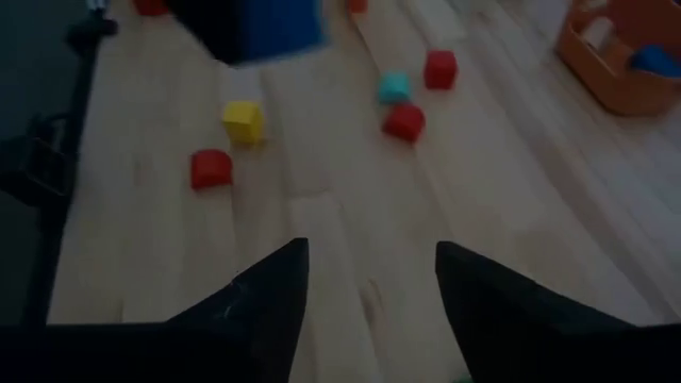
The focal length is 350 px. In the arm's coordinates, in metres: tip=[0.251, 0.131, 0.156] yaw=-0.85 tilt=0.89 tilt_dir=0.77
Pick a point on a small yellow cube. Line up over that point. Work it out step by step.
Small yellow cube: at (243, 119)
Going straight down, the gripper lands at: (370, 336)
Error right in the image: about -0.117 m
Error up in the image: about 0.192 m
Image right, in the arm's axes = (cos(yaw), sin(yaw)) = (cos(-0.85), sin(-0.85)) = (0.660, -0.751)
Image up, in the arm's axes = (-sin(yaw), cos(yaw)) = (0.751, 0.660)
Move = error right * image right + error up * image up = -0.117 * (0.660, -0.751) + 0.192 * (0.751, 0.660) = (0.067, 0.215) m
Goal = tip + move = (0.251, 0.131) + (0.067, 0.215) = (0.318, 0.346) m
Length of the move = sqrt(0.067^2 + 0.215^2) = 0.225 m
Already lined up (within 0.02 m)? 0.225 >= 0.02, so no
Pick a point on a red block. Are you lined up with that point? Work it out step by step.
Red block: at (211, 168)
Going straight down, the gripper lands at: (370, 336)
Error right in the image: about -0.142 m
Error up in the image: about 0.142 m
Image right, in the arm's axes = (cos(yaw), sin(yaw)) = (cos(-0.85), sin(-0.85)) = (0.660, -0.751)
Image up, in the arm's axes = (-sin(yaw), cos(yaw)) = (0.751, 0.660)
Move = error right * image right + error up * image up = -0.142 * (0.660, -0.751) + 0.142 * (0.751, 0.660) = (0.013, 0.200) m
Goal = tip + move = (0.251, 0.131) + (0.013, 0.200) = (0.264, 0.331) m
Length of the move = sqrt(0.013^2 + 0.200^2) = 0.200 m
Lined up (within 0.02 m)? 0.200 >= 0.02, so no
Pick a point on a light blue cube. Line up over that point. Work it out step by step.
Light blue cube: at (394, 85)
Going straight down, the gripper lands at: (370, 336)
Error right in the image: about 0.035 m
Error up in the image: about 0.252 m
Image right, in the arm's axes = (cos(yaw), sin(yaw)) = (cos(-0.85), sin(-0.85)) = (0.660, -0.751)
Image up, in the arm's axes = (-sin(yaw), cos(yaw)) = (0.751, 0.660)
Move = error right * image right + error up * image up = 0.035 * (0.660, -0.751) + 0.252 * (0.751, 0.660) = (0.212, 0.140) m
Goal = tip + move = (0.251, 0.131) + (0.212, 0.140) = (0.463, 0.271) m
Length of the move = sqrt(0.212^2 + 0.140^2) = 0.254 m
Already lined up (within 0.02 m)? 0.254 >= 0.02, so no
